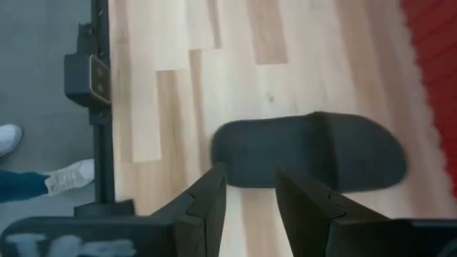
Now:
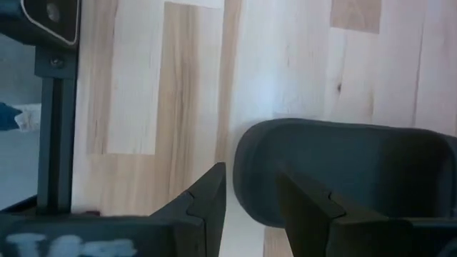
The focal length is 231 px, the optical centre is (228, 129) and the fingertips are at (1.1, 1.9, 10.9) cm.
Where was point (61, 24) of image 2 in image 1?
[104, 93]
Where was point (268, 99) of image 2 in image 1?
[226, 114]
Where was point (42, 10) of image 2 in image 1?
[97, 88]
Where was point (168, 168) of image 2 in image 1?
[171, 167]
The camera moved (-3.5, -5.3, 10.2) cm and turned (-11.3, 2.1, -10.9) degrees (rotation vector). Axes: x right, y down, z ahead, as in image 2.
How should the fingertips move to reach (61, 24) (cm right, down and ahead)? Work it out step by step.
Match in image 1: (104, 93)
Lens distortion: small
Corrected for the turn = (104, 93) rotated by (11.3, -2.1, 10.9) degrees = (99, 17)
Disparity in x = 99 - 61 = 38 px
Pixels from centre = 99 - 228 = -129 px
Depth = (focal length * move right - pixels from centre * move ahead) / disparity = (231 * (-3.5) - (-129) * 10.2) / 38 = (-808.5 - (-1315.8)) / 38 = 507.3 / 38 = 13.3 cm
Right of the camera ~ -9.8 cm
Down from the camera ~ -6.1 cm
From the fingertips = (right, down, depth) - fingertips = (-9.8, -6.1, 13.3) - (1.1, 1.9, 10.9) = (-10.9, -8.0, 2.4) cm
Between the fingers? no
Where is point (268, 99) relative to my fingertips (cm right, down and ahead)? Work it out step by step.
Match in image 1: (226, 114)
Lens distortion: small
Corrected for the turn = (226, 114) rotated by (11.3, -2.1, 10.9) degrees = (225, 66)
Disparity in x = 225 - 268 = -43 px
Pixels from centre = 225 - 228 = -3 px
Depth = (focal length * move right - pixels from centre * move ahead) / disparity = (231 * (-3.5) - (-3) * 10.2) / (-43) = (-808.5 - (-30.6)) / (-43) = -777.9 / (-43) = 18.1 cm
Right of the camera = (x - centre x) * depth / focal length = (268 - 228) * 18.1 / 231 = 3.1 cm
Down from the camera = (y - centre y) * depth / focal length = (99 - 129) * 18.1 / 231 = -2.4 cm
From the fingertips = (right, down, depth) - fingertips = (3.1, -2.4, 18.1) - (1.1, 1.9, 10.9) = (2.0, -4.3, 7.2) cm
Between the fingers? no
